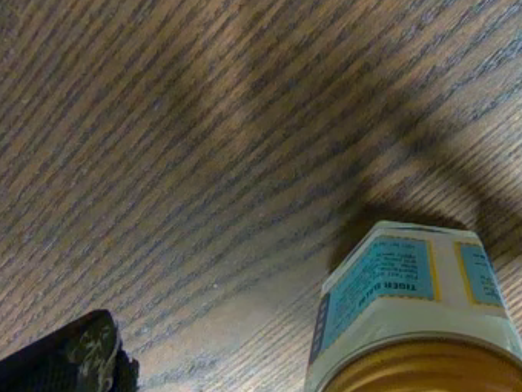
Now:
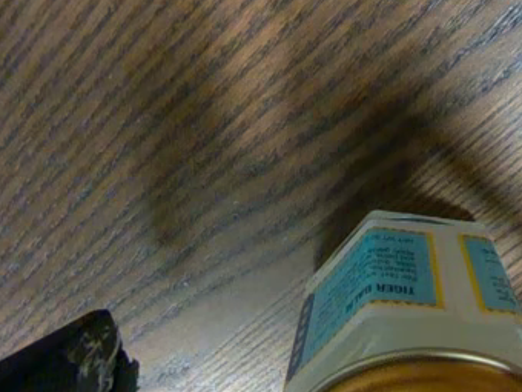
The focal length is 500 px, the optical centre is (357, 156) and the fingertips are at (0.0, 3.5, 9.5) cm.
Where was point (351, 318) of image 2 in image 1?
[364, 310]
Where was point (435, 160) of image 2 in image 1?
[433, 177]
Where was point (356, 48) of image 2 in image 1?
[366, 83]
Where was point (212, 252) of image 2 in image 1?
[240, 258]
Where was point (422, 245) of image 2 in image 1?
[423, 250]
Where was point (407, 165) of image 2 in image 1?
[408, 181]
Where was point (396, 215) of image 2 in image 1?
[401, 225]
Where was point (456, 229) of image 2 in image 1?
[451, 237]
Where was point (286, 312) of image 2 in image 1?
[303, 311]
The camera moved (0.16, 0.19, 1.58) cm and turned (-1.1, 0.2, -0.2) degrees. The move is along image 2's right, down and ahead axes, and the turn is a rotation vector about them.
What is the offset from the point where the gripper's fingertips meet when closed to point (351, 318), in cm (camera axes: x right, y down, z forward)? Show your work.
Match in image 1: (364, 310)
Lens distortion: small
With the camera's turn undone = (364, 310) rotated by (1.1, -0.2, 0.2) degrees = (362, 300)
Parallax in y = 300 - 318 = -18 px
Pixels from centre = 300 - 156 = 144 px
Depth = (focal length * move down - pixels from centre * move ahead) / parallax = (500 * 0.19 - 144 * 1.58) / (-18) = (95 - 227.52) / (-18) = -132.52 / (-18) = 7.4 cm
Right of the camera = (x - centre x) * depth / focal length = (351 - 357) * 7.4 / 500 = -0.1 cm
Down from the camera = (y - centre y) * depth / focal length = (318 - 156) * 7.4 / 500 = 2.4 cm
Offset = (right, down, depth) - fingertips = (-0.1, 2.4, 7.4) - (0.0, 3.5, 9.5) = (-0.1, -1.1, -2.1) cm
Between the fingers? no
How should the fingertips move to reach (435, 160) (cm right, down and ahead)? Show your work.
Match in image 1: (433, 177)
Lens distortion: small
With the camera's turn undone = (433, 177) rotated by (1.1, -0.2, 0.2) degrees = (431, 168)
Parallax in y = 168 - 160 = 8 px, too small to triangulate
Depth ~ 9.6 cm
Right of the camera = (x - centre x) * depth / focal length = (435 - 357) * 9.6 / 500 = 1.5 cm
Down from the camera = (y - centre y) * depth / focal length = (160 - 156) * 9.6 / 500 = 0.1 cm
Offset = (right, down, depth) - fingertips = (1.5, 0.1, 9.6) - (0.0, 3.5, 9.5) = (1.5, -3.4, 0.1) cm
Between the fingers? no
